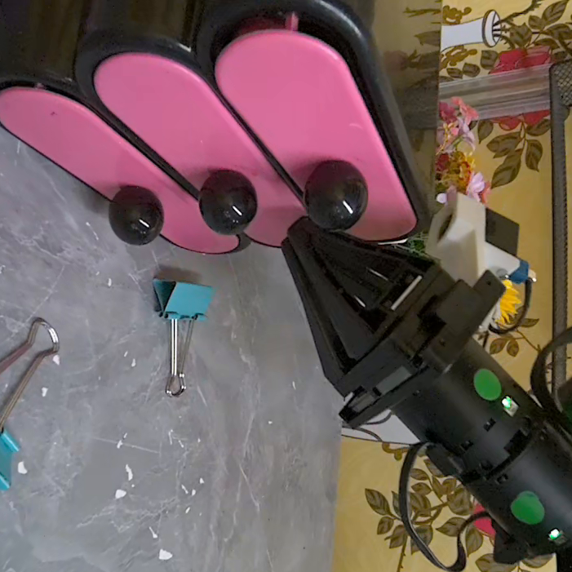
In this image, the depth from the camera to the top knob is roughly 24.9 centimeters.
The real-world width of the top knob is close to 3.0 centimeters.
